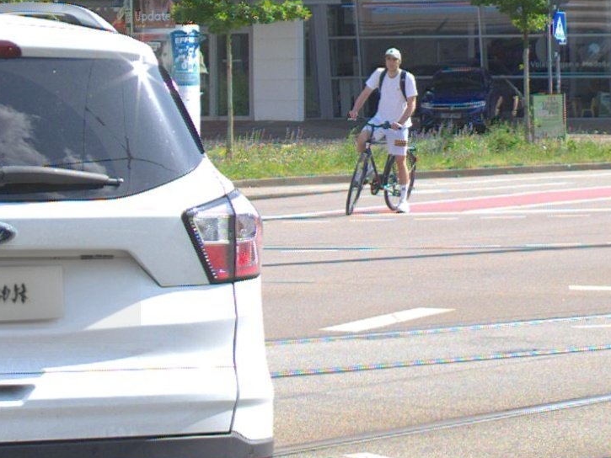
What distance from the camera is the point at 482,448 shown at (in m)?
11.6

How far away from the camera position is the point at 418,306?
724 inches

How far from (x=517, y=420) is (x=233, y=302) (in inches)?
242

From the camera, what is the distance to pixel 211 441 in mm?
6512

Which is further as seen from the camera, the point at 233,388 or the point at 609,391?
the point at 609,391

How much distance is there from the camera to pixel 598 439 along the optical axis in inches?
467

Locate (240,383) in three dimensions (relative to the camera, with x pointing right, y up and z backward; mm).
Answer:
(-148, -351, -6615)

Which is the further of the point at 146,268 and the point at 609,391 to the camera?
the point at 609,391

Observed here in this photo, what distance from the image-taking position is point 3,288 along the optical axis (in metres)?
6.36

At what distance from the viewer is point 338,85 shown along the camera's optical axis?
79492 mm

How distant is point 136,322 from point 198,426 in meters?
0.31

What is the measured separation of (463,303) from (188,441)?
12.6 m

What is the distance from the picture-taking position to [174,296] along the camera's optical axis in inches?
258

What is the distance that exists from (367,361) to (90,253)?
8.80 m

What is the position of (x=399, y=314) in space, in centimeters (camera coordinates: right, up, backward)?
(58, -52, -1779)

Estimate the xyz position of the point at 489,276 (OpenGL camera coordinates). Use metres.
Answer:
(1.31, -0.34, -20.64)

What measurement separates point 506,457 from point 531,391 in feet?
7.77

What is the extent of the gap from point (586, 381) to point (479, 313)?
3.90 m

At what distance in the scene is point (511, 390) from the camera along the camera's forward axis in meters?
13.6

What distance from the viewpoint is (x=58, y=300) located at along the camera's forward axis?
649 cm
